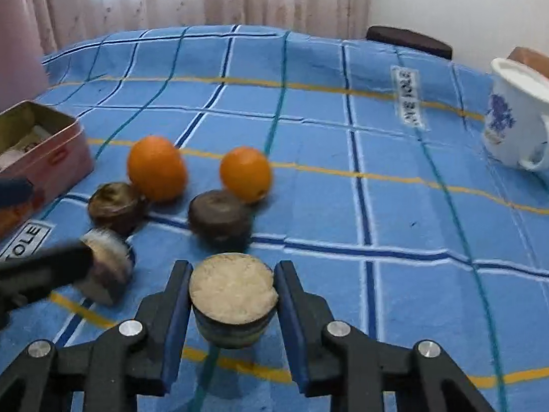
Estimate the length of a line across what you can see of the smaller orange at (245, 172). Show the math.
Physical size ≈ 3.8 cm
Edges: (224, 156), (269, 189)
Size in pixels = sqrt((269 - 224)^2 + (189 - 156)^2) = 56 px
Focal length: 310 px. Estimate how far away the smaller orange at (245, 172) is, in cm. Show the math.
Depth = focal length * physical size / size in pixels = 310 * 3.8 / 56 = 21.0 cm
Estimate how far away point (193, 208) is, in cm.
18.0
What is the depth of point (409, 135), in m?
0.28
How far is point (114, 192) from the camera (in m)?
0.19
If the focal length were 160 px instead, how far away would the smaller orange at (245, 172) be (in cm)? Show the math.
Depth = focal length * physical size / size in pixels = 160 * 3.8 / 56 = 10.9 cm
